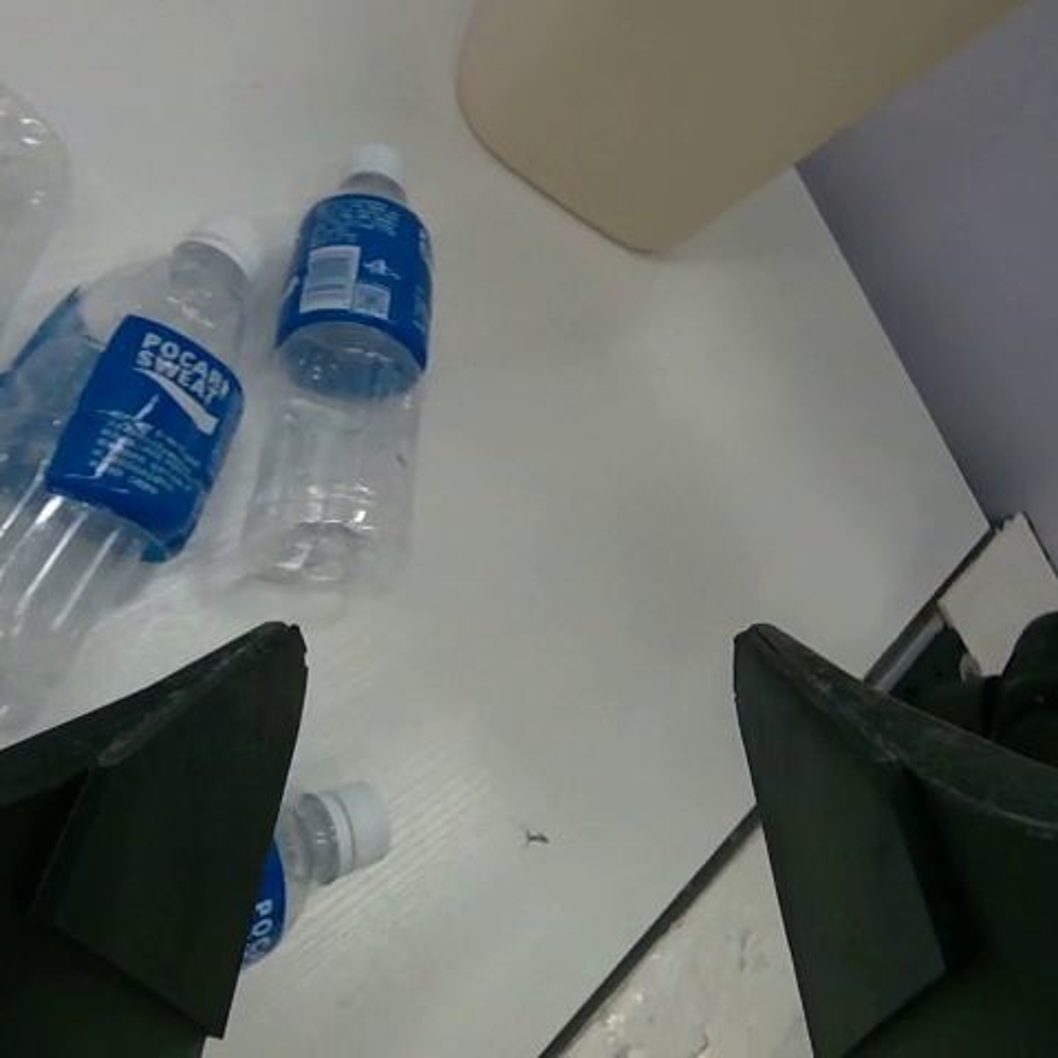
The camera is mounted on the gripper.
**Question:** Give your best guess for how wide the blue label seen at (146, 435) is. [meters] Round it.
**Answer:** about 0.05 meters

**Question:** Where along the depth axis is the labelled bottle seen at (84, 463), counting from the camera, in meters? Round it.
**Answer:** about 0.26 meters

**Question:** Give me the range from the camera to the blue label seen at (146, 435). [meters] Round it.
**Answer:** about 0.27 meters

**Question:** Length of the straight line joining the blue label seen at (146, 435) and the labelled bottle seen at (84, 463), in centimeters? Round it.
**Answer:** about 2 centimeters

